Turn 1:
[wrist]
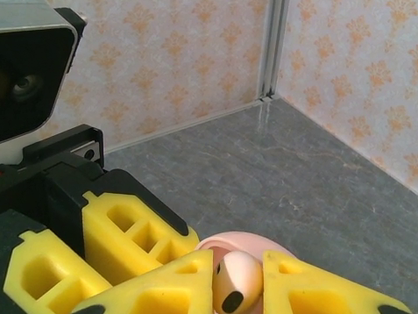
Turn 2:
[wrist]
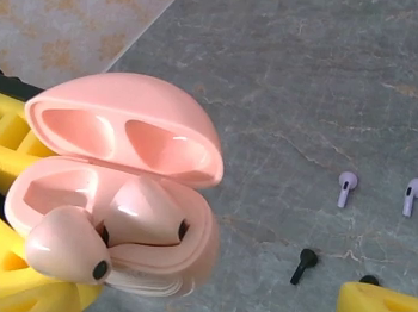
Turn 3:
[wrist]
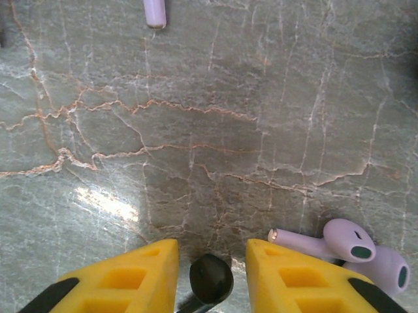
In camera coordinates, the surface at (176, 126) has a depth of 8.7 cm.
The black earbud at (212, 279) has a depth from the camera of 8.8 cm.
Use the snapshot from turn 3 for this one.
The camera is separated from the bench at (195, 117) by 8.6 cm.
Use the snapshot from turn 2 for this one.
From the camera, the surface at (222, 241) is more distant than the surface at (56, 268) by 36.4 cm.
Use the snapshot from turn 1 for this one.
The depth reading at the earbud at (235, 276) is 8.3 cm.
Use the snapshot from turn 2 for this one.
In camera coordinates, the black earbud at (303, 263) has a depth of 39.9 cm.
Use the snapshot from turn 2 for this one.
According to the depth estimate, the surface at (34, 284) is 10.5 cm from the camera.
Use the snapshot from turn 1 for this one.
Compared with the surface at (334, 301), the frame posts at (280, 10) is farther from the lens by 70.4 cm.
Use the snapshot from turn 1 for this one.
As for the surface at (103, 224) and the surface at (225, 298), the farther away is the surface at (103, 224).
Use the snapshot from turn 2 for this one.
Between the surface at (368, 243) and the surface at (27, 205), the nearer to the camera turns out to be the surface at (27, 205).
